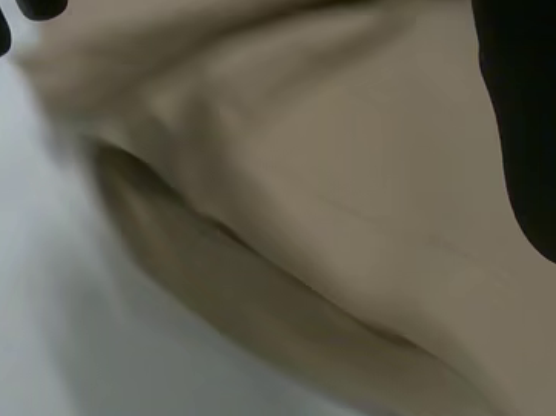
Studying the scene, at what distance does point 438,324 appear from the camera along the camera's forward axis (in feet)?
0.617

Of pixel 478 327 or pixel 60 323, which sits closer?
pixel 478 327

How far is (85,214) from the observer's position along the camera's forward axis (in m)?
0.259

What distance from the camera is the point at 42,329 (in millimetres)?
223

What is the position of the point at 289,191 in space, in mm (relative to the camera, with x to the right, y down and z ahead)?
(4, -7, 232)

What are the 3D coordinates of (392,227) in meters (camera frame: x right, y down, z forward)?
(0.039, 0.007, 0.214)

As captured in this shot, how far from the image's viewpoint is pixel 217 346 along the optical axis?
0.202 m

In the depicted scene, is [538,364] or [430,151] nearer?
[538,364]

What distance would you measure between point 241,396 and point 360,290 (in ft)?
0.166

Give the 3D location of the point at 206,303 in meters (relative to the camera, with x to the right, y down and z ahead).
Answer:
(-0.026, 0.034, 0.213)

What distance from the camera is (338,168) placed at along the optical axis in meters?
0.237

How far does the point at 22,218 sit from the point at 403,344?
6.99 inches

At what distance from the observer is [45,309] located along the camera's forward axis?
0.751 feet

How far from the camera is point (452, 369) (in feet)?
0.594

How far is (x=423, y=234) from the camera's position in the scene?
0.693 feet

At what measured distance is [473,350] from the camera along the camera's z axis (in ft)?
0.594

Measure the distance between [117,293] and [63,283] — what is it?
0.027 meters

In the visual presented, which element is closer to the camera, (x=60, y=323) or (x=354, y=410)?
(x=354, y=410)

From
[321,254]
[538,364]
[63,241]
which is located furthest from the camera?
[63,241]

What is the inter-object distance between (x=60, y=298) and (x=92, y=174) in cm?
6.8

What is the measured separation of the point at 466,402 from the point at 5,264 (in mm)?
188

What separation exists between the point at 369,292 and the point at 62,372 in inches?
4.35

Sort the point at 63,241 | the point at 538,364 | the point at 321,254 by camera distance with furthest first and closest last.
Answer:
the point at 63,241 → the point at 321,254 → the point at 538,364
